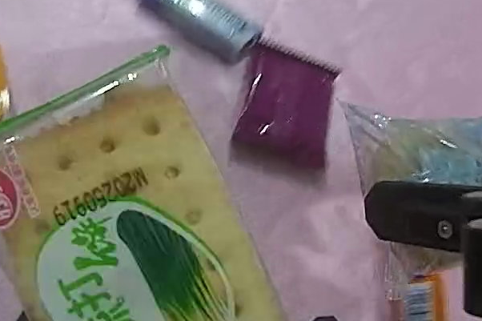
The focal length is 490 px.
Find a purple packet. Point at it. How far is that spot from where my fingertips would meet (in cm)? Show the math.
Where the fingertips would meet: pixel (174, 319), depth ~ 13.1 cm
Purple packet: pixel (285, 115), depth ~ 24.1 cm
Forward = object depth - fingertip depth = 24.1 - 13.1 = 11.0 cm
Right of the fingertips ~ 5.5 cm
Down from the fingertips ~ -7.3 cm
Total distance = sqrt(forward**2 + right**2 + down**2) = sqrt(11.0**2 + 5.5**2 + (-7.3)**2) = 14.3 cm
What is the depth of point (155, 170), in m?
0.101
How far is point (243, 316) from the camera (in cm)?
10.0
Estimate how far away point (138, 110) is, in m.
0.102
